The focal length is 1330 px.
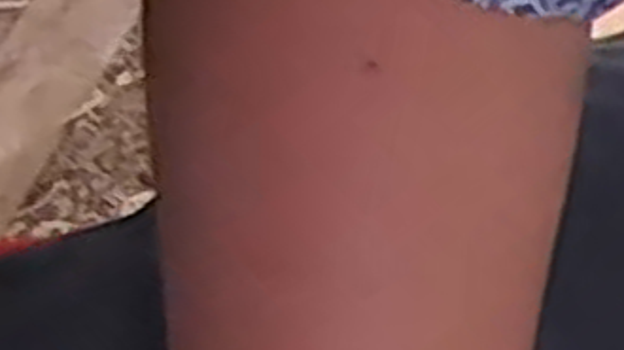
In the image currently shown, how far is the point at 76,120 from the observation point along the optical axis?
653mm

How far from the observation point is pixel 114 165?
0.636 metres

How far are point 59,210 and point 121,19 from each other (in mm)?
124

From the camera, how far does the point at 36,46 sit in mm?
687

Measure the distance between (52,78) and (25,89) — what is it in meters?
0.016

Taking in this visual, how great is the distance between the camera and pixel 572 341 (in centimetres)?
28.6

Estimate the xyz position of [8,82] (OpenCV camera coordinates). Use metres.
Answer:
(-0.151, -0.046, 0.673)

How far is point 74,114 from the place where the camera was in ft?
2.162

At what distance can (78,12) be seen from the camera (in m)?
0.703

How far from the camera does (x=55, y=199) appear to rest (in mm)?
627

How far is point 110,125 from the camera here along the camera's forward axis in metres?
0.651

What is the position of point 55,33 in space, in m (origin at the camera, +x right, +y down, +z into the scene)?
(-0.131, -0.073, 0.693)

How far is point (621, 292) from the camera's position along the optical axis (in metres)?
0.293

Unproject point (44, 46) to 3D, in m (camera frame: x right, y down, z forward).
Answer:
(-0.136, -0.065, 0.688)
